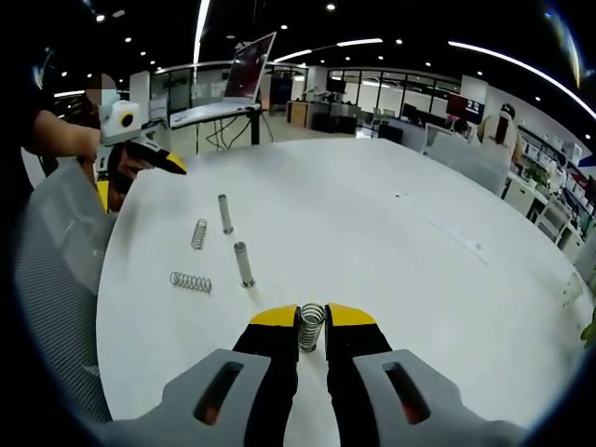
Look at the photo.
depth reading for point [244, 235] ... 10.9 inches
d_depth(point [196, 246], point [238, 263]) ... 2.3 inches
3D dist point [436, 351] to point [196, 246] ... 12.7 inches
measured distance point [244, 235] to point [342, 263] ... 5.6 inches
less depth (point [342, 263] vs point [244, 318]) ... point [244, 318]
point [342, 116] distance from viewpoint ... 172.0 inches
